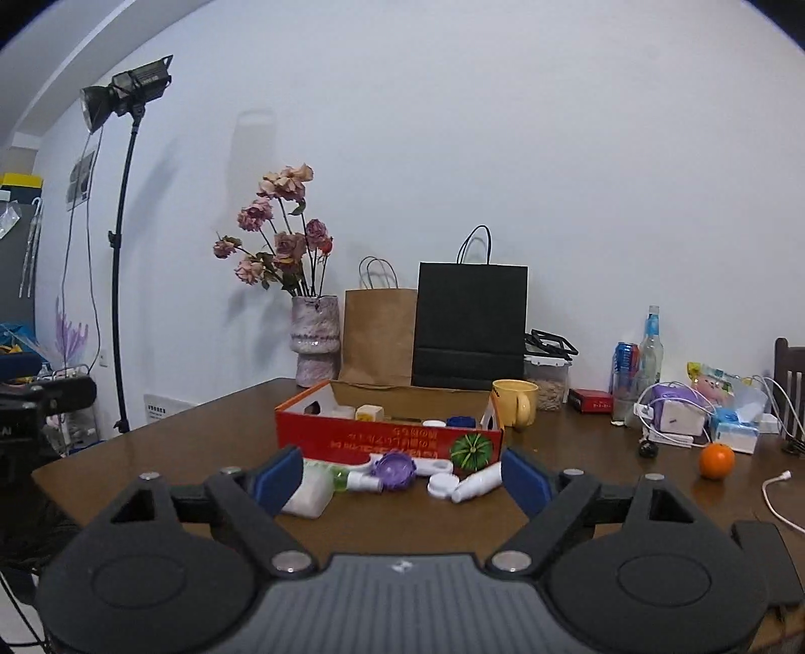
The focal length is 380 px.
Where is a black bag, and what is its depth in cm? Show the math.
Location: (471, 310)
Edges: (417, 304), (526, 309)
Size in pixels = sqrt((526 - 417)^2 + (309 - 304)^2) = 109 px
Real size ≈ 25.1 cm
Depth = focal length * real size / size in pixels = 380 * 25.1 / 109 = 87.5 cm
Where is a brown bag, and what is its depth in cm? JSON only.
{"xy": [378, 316], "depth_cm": 95.2}
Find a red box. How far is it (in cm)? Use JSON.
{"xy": [345, 441], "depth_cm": 52.0}
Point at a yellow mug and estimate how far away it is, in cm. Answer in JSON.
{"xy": [515, 396], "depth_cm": 69.8}
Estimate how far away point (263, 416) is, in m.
0.720
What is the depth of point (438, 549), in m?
0.339
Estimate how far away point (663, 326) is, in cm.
80.9
